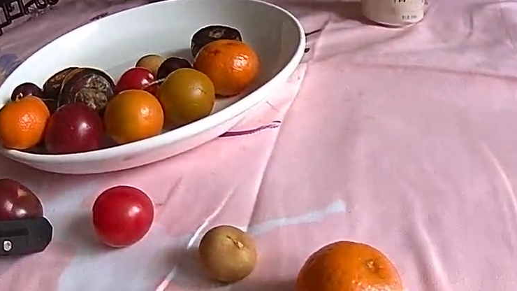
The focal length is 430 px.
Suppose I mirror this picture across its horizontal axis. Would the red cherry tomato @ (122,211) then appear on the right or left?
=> left
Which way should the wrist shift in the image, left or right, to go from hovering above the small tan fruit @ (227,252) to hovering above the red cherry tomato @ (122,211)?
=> left
